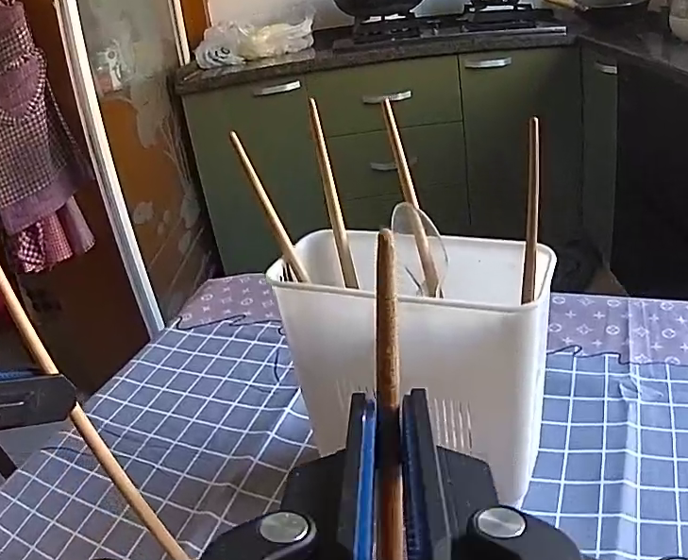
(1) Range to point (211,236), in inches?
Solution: 80.1 in.
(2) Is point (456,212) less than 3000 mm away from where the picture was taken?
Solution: Yes.
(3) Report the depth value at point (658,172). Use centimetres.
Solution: 125.1 cm.
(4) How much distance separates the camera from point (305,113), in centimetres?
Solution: 174.9 cm.
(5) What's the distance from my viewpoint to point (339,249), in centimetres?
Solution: 34.0 cm.
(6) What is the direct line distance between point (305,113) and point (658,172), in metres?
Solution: 1.044 m.
